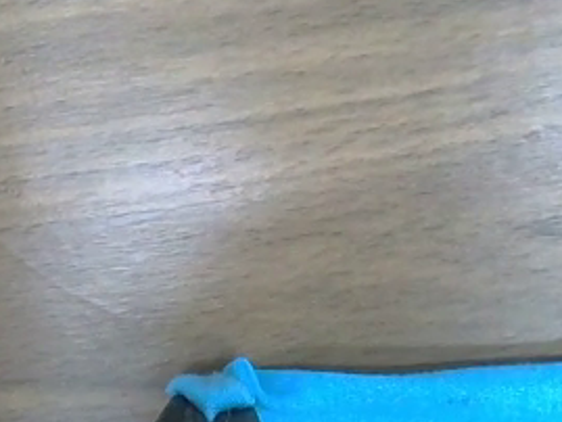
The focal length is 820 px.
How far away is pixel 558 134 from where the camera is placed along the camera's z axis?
0.470 feet

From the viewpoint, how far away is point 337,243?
146 mm

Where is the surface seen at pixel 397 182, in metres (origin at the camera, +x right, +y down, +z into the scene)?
(0.020, -0.005, 0.144)

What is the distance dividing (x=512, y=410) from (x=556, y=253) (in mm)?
29

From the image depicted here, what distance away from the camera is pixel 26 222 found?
0.147 meters

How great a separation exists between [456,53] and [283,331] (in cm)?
5.6

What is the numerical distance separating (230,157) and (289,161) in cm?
1.0

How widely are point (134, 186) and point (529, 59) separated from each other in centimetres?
7.0

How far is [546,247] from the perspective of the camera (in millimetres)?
145

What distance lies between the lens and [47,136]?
14.5cm

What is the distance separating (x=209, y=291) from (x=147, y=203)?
0.019m

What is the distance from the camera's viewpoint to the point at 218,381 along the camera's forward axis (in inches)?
5.65

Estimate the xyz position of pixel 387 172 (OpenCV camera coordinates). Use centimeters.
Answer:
(1.8, -0.6, 14.4)

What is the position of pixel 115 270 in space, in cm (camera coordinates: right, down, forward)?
(-3.0, 1.1, 14.7)

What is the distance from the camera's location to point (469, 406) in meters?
0.145

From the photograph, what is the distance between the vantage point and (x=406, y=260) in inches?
5.73

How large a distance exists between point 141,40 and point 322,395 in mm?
70

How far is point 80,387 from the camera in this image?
14.9 centimetres
